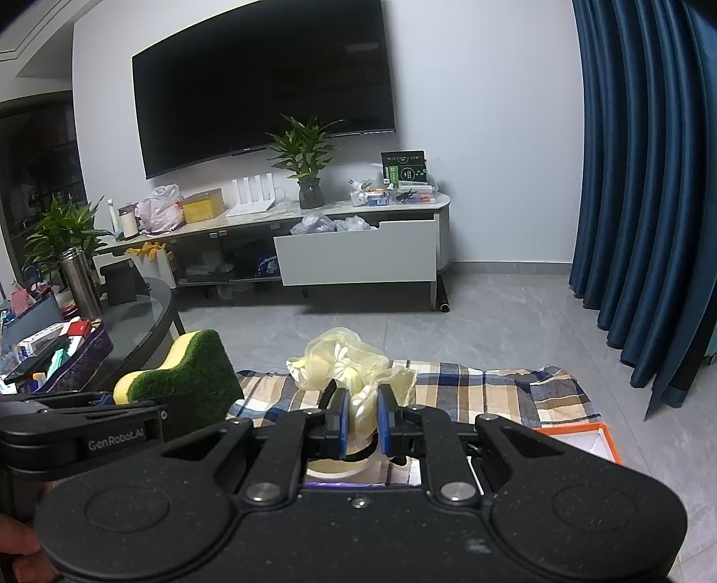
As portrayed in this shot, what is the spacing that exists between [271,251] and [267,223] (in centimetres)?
16.9

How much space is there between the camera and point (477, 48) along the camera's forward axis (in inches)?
43.33

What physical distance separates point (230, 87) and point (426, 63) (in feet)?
3.110

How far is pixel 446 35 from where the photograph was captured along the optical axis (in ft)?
3.598

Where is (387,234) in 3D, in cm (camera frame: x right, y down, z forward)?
(9.8, -28.6, 117.6)

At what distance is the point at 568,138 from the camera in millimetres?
1224

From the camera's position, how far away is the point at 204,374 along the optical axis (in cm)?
23.1

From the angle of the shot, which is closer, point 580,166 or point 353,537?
point 353,537

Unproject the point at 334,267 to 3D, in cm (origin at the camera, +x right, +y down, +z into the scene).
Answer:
(-10.1, -18.0, 126.9)

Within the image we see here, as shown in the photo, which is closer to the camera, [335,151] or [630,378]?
[630,378]

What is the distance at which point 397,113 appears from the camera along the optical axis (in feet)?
4.392

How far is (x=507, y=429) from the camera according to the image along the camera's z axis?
0.277 feet

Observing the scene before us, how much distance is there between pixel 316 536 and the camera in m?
0.046

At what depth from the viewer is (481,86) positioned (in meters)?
1.201

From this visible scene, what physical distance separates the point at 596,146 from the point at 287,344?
1578 mm

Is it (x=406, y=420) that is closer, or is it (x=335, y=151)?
(x=406, y=420)

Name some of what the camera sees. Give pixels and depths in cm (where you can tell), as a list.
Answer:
- pale yellow scrunchie (350, 372): 15.3 cm
- orange-edged white box (578, 442)

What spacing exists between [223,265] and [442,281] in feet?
3.510
